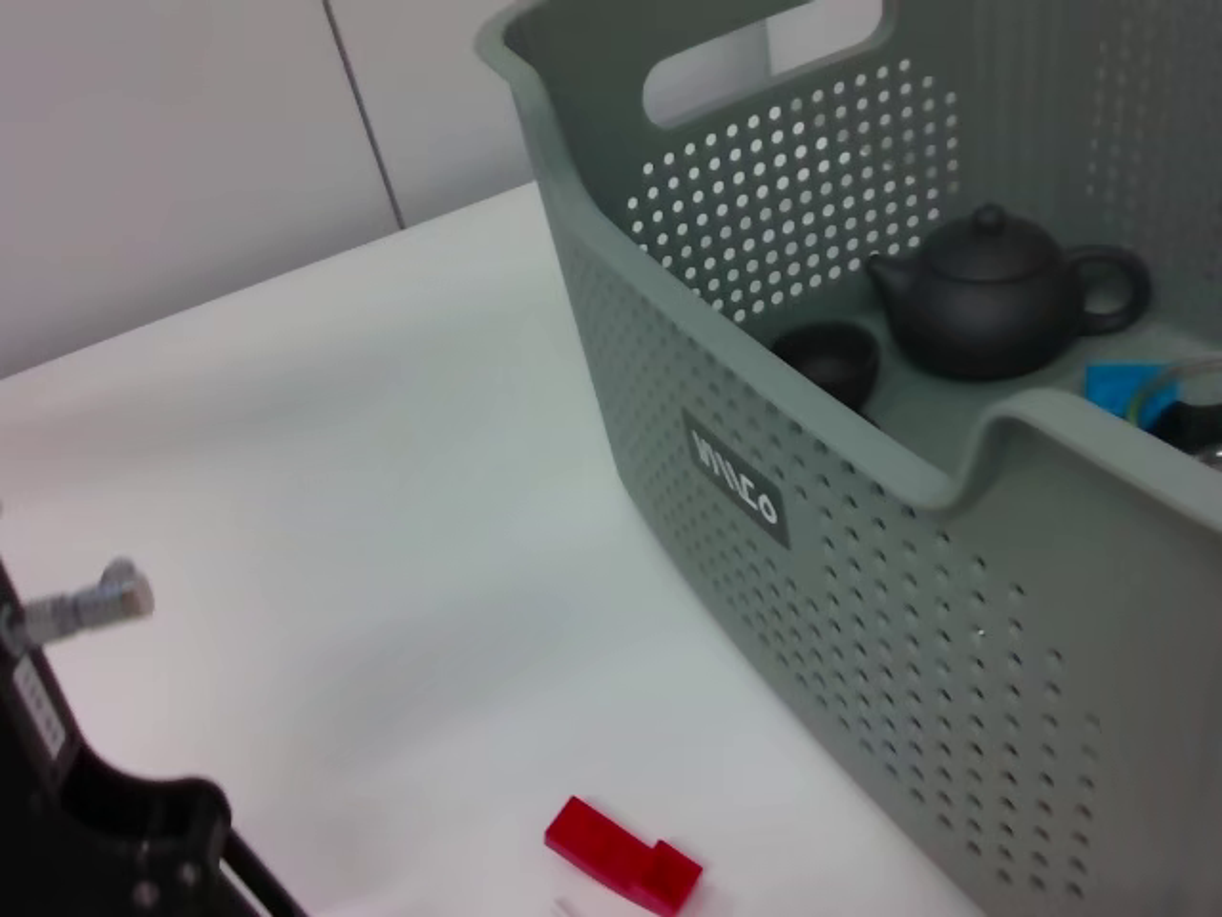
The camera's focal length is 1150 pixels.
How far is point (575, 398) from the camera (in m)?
0.56
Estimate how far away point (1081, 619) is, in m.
0.21
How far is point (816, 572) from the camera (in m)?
0.31
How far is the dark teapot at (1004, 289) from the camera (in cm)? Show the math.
Real span: about 9.4 cm
Edges: (897, 339), (1100, 246)
Span in the image = sqrt((1100 - 897)^2 + (339 - 246)^2) = 223 px
Distance = focal length * real span / span in the image = 1150 * 9.4 / 223 = 48.5 cm
